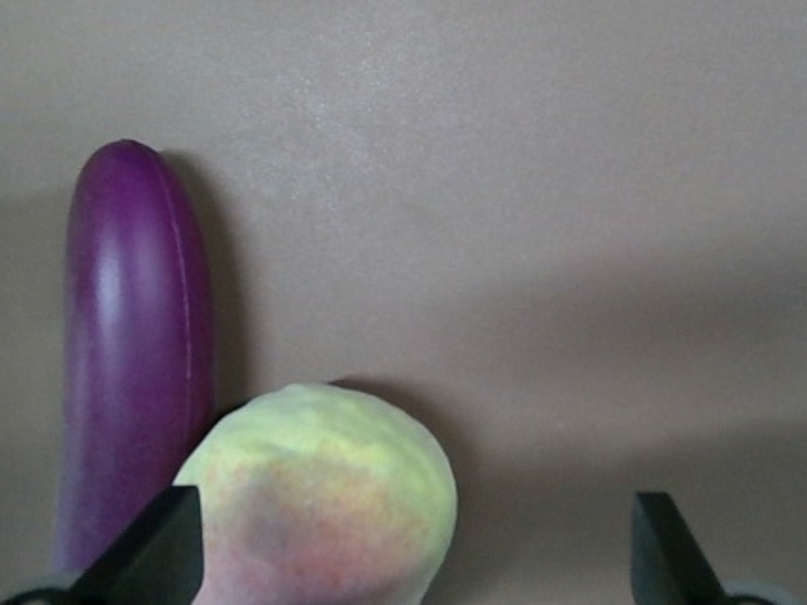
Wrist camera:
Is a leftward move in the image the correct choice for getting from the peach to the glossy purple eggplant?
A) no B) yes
B
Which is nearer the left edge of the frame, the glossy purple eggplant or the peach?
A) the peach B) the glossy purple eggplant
B
